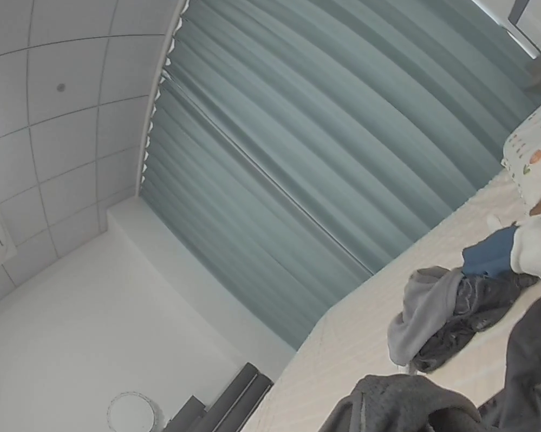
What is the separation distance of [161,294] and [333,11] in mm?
3187

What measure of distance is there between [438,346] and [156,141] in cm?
313.2

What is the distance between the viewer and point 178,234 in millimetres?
3439

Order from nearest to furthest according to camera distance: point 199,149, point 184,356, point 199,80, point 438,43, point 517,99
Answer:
point 517,99, point 438,43, point 199,80, point 199,149, point 184,356

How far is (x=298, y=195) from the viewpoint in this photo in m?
2.13

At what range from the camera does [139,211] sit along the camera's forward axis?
11.536 ft

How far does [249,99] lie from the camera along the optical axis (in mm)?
2059

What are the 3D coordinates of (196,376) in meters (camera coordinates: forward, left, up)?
(2.868, 0.902, -1.692)

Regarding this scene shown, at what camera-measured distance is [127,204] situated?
3512 millimetres

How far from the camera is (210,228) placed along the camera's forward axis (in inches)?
117.28

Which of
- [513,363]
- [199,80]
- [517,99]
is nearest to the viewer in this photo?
[513,363]

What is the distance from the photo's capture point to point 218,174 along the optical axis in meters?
2.57

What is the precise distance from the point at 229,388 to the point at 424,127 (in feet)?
9.45

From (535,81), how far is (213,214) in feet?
8.87

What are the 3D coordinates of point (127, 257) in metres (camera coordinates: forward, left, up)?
(3.421, 1.760, -0.459)

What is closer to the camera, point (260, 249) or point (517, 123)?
point (517, 123)

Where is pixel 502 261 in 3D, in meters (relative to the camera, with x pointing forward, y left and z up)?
(0.352, -0.377, -0.070)

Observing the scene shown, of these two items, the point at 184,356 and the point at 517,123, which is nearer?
the point at 517,123

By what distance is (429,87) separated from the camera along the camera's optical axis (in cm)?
129.3

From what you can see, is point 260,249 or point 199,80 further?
point 260,249

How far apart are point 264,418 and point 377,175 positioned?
4.949 ft

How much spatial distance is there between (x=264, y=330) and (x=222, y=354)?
0.55 metres

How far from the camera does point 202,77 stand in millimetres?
2260
